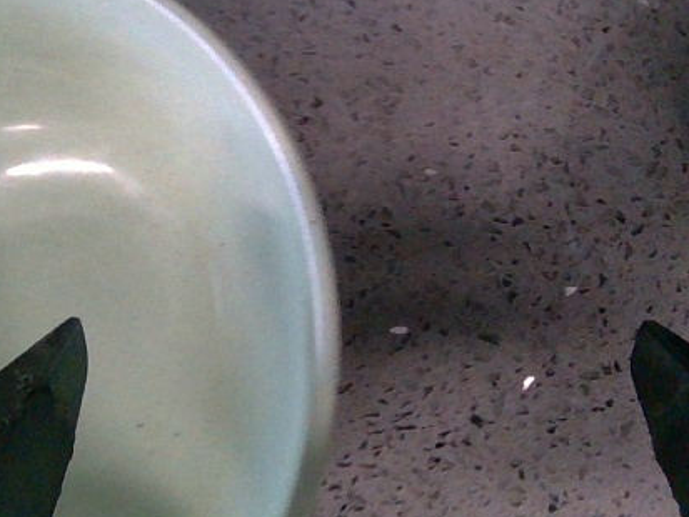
(1) Report the distance the green bowl at (9, 145) lies ahead of the fingertips along the gripper's heading. (Unit: mm)
Solution: 54 millimetres more.
(2) I'm trying to aim at the green bowl at (9, 145) — tell me the sideways and up/down shift. (Unit: mm)
Solution: 69 millimetres left and 5 millimetres up in the gripper's frame.
